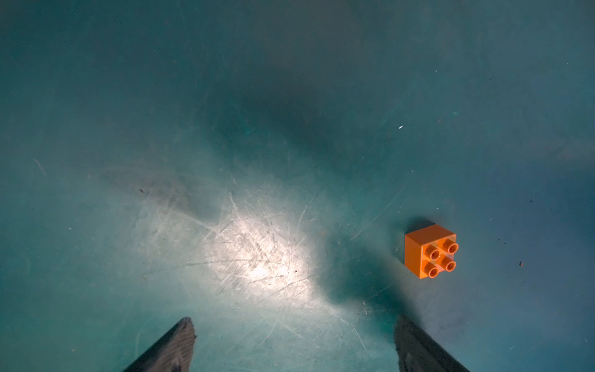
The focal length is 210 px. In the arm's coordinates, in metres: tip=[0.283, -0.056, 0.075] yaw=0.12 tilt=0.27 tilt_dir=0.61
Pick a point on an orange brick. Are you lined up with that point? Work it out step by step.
Orange brick: pixel (429, 251)
Going straight down, the gripper lands at: (274, 241)
Offset right in the picture ~ 0.116 m
Offset up in the picture ~ -0.012 m
Picture right, in the arm's axes = (cos(yaw), sin(yaw)) = (cos(0.12), sin(0.12)) = (0.993, 0.120)
Picture up, in the arm's axes = (-sin(yaw), cos(yaw)) = (-0.120, 0.993)
Move = offset right * picture right + offset up * picture up = 0.116 * (0.993, 0.120) + (-0.012) * (-0.120, 0.993) = (0.117, 0.002) m
Goal = tip + move = (0.283, -0.056) + (0.117, 0.002) = (0.400, -0.054) m
Length of the move = sqrt(0.117**2 + 0.002**2) = 0.117 m
Lined up (within 0.02 m)? 0.117 >= 0.02, so no
